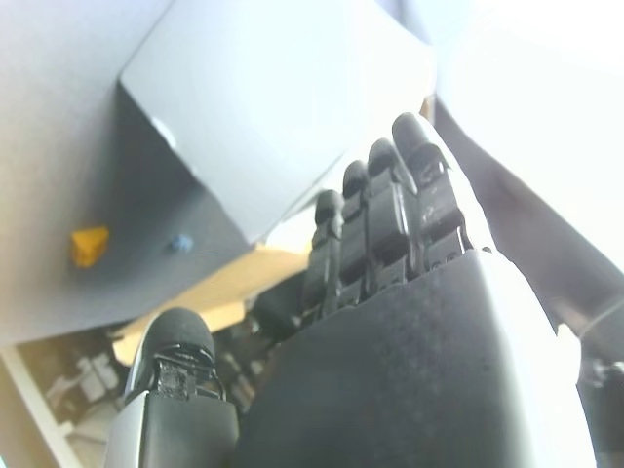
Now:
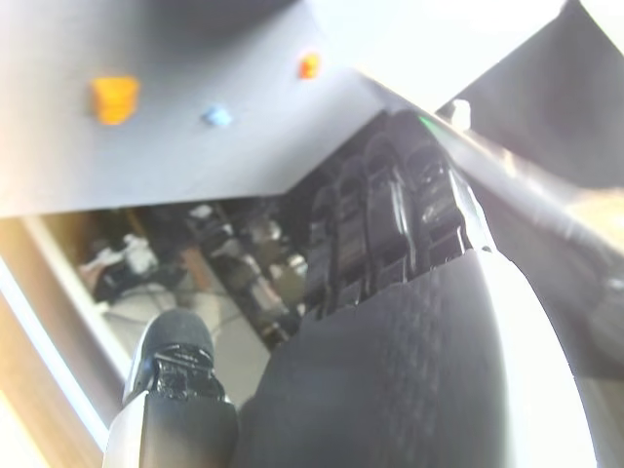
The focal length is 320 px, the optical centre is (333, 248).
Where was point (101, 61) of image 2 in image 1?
[79, 221]
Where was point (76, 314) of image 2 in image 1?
[39, 439]
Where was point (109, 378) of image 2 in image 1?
out of view
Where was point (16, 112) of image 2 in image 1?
[4, 267]
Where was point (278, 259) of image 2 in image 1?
[258, 355]
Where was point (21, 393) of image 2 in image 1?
out of view
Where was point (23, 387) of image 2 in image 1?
out of view
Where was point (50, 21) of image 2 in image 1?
[39, 203]
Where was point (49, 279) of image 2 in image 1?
[14, 404]
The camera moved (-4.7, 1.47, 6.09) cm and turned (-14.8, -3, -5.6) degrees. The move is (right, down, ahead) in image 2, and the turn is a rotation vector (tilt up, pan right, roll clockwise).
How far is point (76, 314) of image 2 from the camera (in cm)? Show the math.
Match in image 1: (39, 439)
Lens distortion: too large to triangulate
Depth by eye ~ 52.3 cm
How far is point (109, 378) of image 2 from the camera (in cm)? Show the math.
Match in image 1: out of view, so can't triangulate
Depth by eye ~ 49.8 cm
